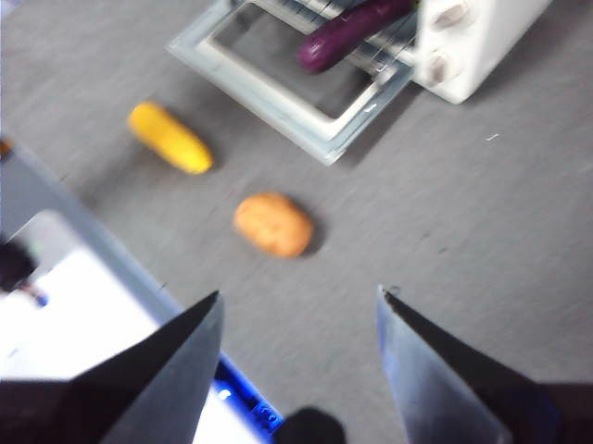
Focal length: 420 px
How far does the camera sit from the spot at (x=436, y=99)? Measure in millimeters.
532
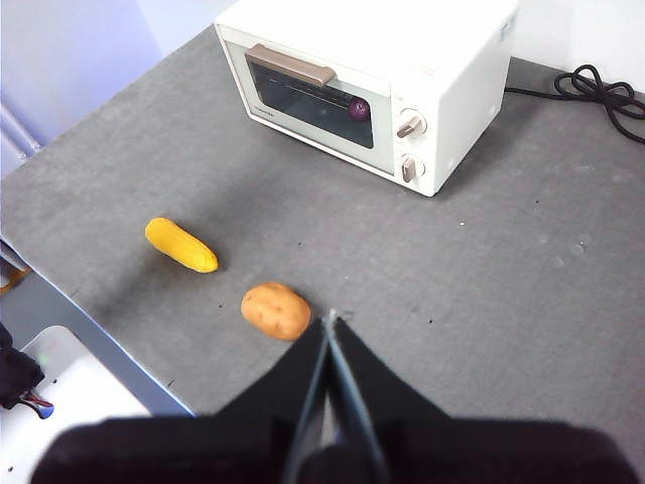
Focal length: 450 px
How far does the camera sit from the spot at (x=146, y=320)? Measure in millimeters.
617
